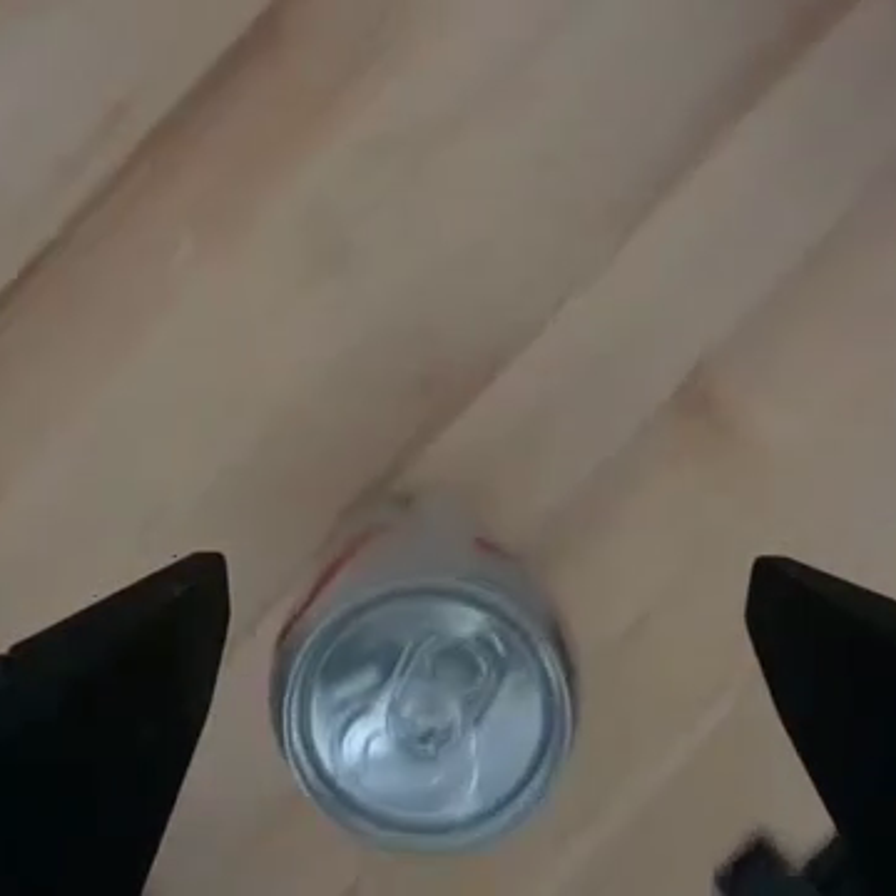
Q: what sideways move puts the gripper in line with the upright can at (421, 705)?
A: Left by 1.0 centimeters
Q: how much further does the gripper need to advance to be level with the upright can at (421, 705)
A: About 3.5 centimeters
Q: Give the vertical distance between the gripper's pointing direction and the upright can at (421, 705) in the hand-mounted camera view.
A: Down by 4.5 centimeters
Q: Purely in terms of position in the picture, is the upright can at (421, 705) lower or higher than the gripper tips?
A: Lower
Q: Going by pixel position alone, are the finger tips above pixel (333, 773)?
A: Yes
